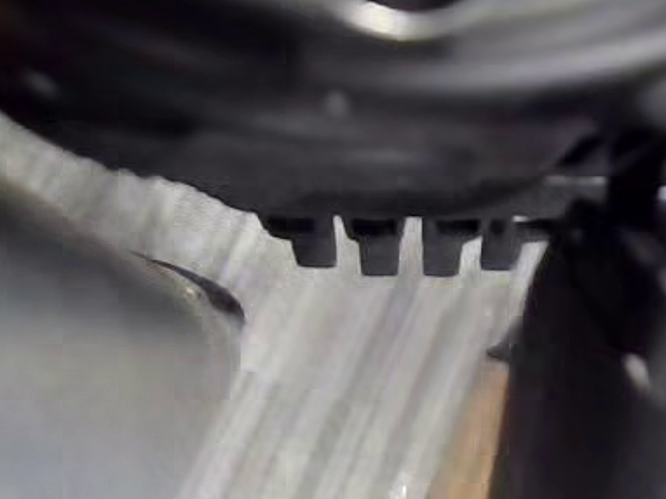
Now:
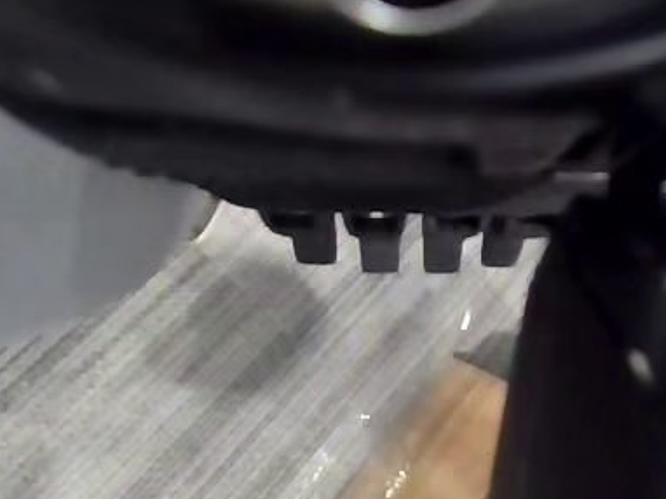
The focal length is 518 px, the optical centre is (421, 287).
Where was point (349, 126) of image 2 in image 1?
on the gripper
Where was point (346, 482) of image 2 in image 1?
[428, 494]
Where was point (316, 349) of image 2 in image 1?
[367, 400]
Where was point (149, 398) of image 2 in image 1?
[253, 492]
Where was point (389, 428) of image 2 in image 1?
[449, 441]
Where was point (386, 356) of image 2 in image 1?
[426, 380]
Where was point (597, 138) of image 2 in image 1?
on the gripper
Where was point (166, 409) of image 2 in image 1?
[269, 493]
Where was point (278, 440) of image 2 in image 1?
[362, 479]
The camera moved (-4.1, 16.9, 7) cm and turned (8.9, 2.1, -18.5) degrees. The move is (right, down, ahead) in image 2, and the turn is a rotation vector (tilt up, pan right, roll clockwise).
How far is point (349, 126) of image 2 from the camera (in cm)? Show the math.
Same point in image 1: it moves with the camera, so can't triangulate
Depth by eye ≈ 5.9 cm
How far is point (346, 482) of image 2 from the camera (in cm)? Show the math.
Same point in image 1: (428, 494)
Lens distortion: small
With the camera's turn undone = (428, 494) rotated by (-8.9, -2.1, 18.5) degrees = (324, 581)
Disparity in y = 581 − 482 = 99 px
Pixels from centre = 581 − 287 = 294 px
Depth = (focal length × move down − pixels from centre × move ahead) ÷ disparity = (518 × 16.9 − 294 × 7) ÷ 99 = (8754.2 − 2058) ÷ 99 = 6696.2 ÷ 99 = 67.6 cm
